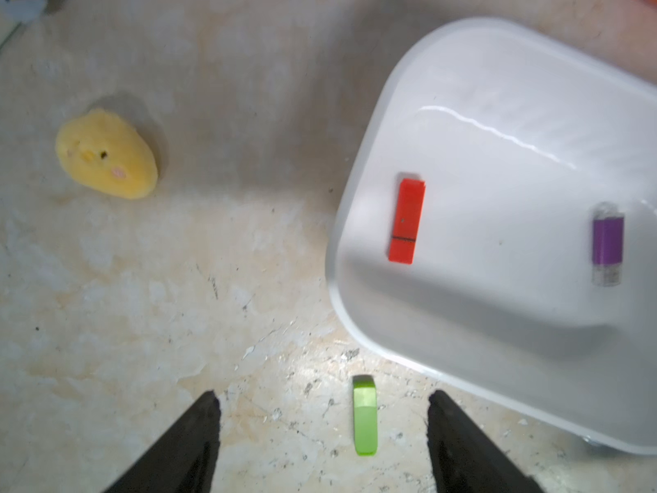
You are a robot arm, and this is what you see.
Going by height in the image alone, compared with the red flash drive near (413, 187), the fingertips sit lower.
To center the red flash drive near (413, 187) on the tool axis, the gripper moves 2.2 inches right and 1.4 inches up.
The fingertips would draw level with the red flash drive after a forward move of 4.9 inches.
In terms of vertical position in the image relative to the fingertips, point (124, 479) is further down.
